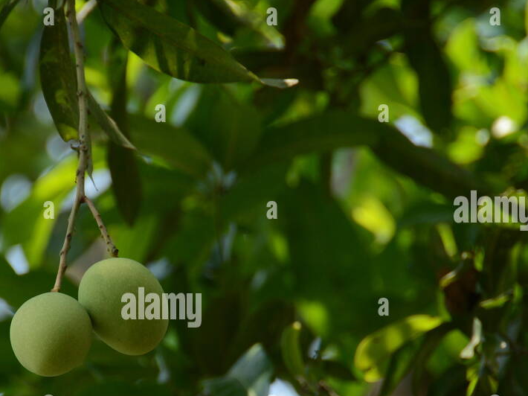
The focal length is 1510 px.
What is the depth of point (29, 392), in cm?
170.3
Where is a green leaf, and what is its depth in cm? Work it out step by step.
Pixel: (123, 154)
Edges: (123, 51), (129, 222)
Span in the image = sqrt((129 - 123)^2 + (222 - 51)^2) = 171 px
Physical span ≈ 16.4 cm
Depth = focal length * physical span / span in the image = 1510 * 16.4 / 171 = 144.8 cm
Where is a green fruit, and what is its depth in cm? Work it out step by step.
Pixel: (112, 303)
Edges: (99, 260), (146, 352)
Span in the image = sqrt((146 - 99)^2 + (352 - 260)^2) = 103 px
Physical span ≈ 7.4 cm
Depth = focal length * physical span / span in the image = 1510 * 7.4 / 103 = 108.5 cm
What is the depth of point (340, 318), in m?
1.96
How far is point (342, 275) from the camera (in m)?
1.96
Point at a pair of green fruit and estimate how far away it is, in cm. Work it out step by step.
Pixel: (80, 318)
Edges: (15, 350), (160, 288)
Span in the image = sqrt((160 - 15)^2 + (350 - 288)^2) = 158 px
Physical span ≈ 11.2 cm
Depth = focal length * physical span / span in the image = 1510 * 11.2 / 158 = 107.0 cm
